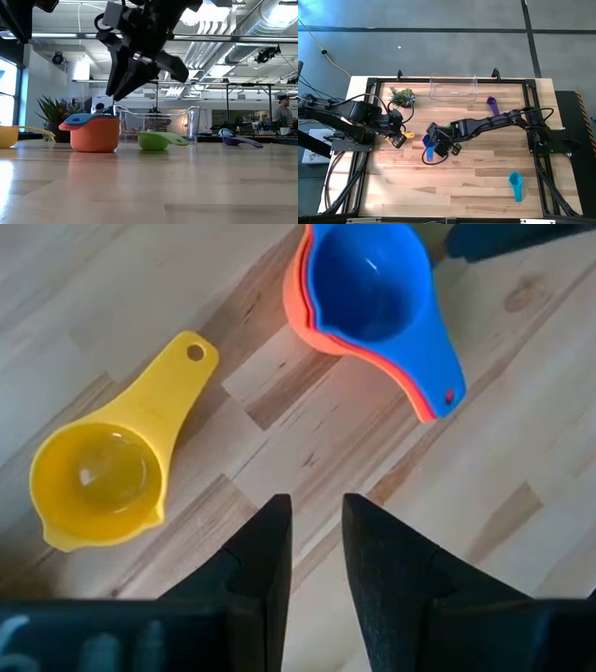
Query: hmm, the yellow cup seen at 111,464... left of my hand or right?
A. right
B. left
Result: B.
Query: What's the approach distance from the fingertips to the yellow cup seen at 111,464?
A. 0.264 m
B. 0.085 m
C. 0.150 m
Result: C.
